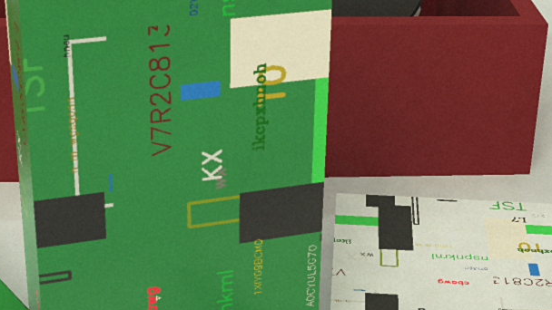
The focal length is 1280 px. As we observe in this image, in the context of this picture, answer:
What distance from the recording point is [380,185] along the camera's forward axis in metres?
0.581

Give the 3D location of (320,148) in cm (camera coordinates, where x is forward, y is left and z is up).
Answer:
(39.3, -1.4, 0.2)

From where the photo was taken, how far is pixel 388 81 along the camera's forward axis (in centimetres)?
56.7

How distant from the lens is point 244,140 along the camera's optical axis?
1.257ft

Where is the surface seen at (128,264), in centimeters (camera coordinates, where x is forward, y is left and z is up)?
(39.0, 4.5, -3.3)

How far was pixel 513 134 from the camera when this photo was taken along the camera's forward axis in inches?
22.97

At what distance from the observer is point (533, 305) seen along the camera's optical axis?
463mm

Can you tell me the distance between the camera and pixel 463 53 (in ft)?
1.848

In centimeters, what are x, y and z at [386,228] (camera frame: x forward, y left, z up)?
(50.9, -4.4, -3.0)

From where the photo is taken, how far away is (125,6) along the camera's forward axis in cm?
35.2

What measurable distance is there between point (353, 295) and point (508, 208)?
0.095 m

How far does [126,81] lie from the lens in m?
0.362

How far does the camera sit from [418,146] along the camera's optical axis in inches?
22.94
